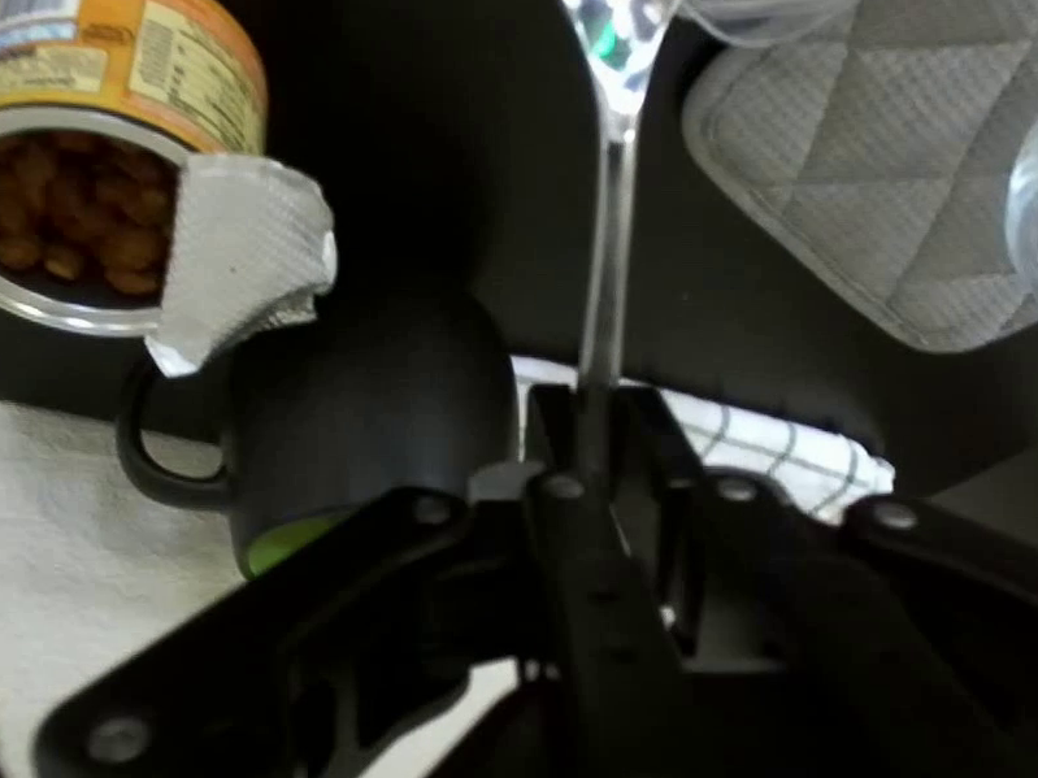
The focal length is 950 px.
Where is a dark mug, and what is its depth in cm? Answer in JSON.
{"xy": [374, 389], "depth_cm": 29.2}
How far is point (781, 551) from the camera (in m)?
0.109
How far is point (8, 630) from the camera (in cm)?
38.7
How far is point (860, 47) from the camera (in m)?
0.271
